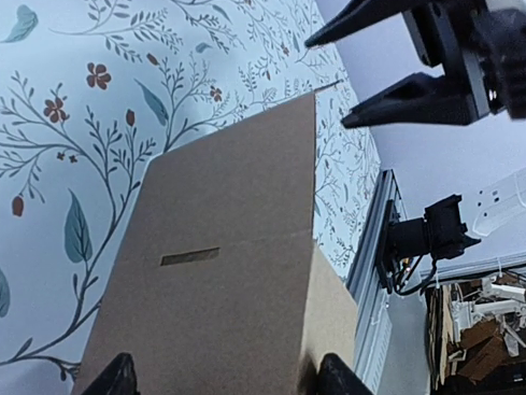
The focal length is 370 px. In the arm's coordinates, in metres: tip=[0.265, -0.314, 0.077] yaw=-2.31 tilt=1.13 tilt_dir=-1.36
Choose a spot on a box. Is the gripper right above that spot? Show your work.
Box: at (225, 302)
Spot straight below the gripper: (224, 374)
Error right in the image ≈ 0.012 m
Error up in the image ≈ 0.021 m
Image right, in the arm's axes = (cos(yaw), sin(yaw)) = (cos(-2.31), sin(-2.31)) = (-0.674, -0.739)
Image up, in the arm's axes = (-sin(yaw), cos(yaw)) = (0.739, -0.674)
Move = error right × image right + error up × image up = 0.012 × (-0.674, -0.739) + 0.021 × (0.739, -0.674) = (0.007, -0.023) m
Goal = tip + move = (0.265, -0.314) + (0.007, -0.023) = (0.272, -0.337) m
Length of the move = √(0.007² + (-0.023)²) = 0.024 m
Lined up (within 0.02 m)? 0.024 ≥ 0.02, so no
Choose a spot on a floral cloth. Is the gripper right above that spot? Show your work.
Floral cloth: at (53, 60)
Spot straight below the gripper: (224, 374)
Error right in the image ≈ -0.039 m
Error up in the image ≈ 0.131 m
Image right, in the arm's axes = (cos(yaw), sin(yaw)) = (cos(-2.31), sin(-2.31)) = (-0.674, -0.739)
Image up, in the arm's axes = (-sin(yaw), cos(yaw)) = (0.739, -0.674)
Move = error right × image right + error up × image up = -0.039 × (-0.674, -0.739) + 0.131 × (0.739, -0.674) = (0.123, -0.059) m
Goal = tip + move = (0.265, -0.314) + (0.123, -0.059) = (0.388, -0.373) m
Length of the move = √(0.123² + (-0.059)²) = 0.136 m
Lined up (within 0.02 m)? 0.136 ≥ 0.02, so no
